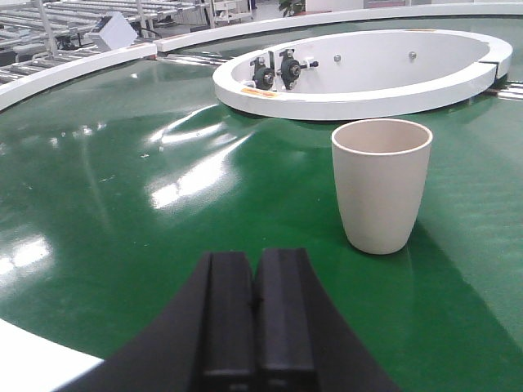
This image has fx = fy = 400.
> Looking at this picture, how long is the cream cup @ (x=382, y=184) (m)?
close to 0.117 m
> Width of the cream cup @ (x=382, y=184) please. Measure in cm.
About 7.0 cm across.
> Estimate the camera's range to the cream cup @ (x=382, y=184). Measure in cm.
I'd estimate 30.9 cm.
